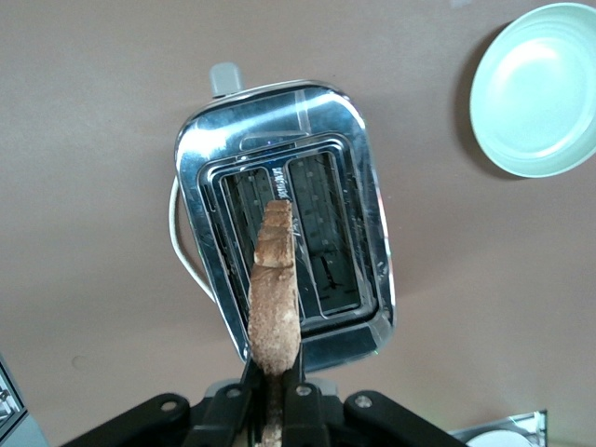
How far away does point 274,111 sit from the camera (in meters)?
0.259

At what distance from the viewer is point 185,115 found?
426 mm

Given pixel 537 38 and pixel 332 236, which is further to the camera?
pixel 537 38

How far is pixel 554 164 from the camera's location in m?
0.468

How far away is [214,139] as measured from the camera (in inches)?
10.28

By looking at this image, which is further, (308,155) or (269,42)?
(269,42)

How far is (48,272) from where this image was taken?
1.518 feet

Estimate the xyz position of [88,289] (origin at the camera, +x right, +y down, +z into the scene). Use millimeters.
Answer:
(-280, 82, 474)

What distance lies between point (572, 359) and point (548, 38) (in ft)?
1.580

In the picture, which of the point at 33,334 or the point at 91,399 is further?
the point at 91,399

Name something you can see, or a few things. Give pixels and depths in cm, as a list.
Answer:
- toast slice (275, 298): 13.8 cm
- toaster (324, 233): 29.8 cm
- mint-green plate (539, 88): 44.7 cm

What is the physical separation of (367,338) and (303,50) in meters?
0.325

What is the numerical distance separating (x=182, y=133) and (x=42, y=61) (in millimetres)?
270

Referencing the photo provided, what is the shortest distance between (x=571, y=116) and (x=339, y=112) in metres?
0.379

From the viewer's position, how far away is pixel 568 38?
1.413 feet

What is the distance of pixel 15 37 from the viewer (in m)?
0.390

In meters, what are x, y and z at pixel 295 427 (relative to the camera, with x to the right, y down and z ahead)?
(-0.001, 0.051, 0.092)

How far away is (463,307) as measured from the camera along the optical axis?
0.530 meters
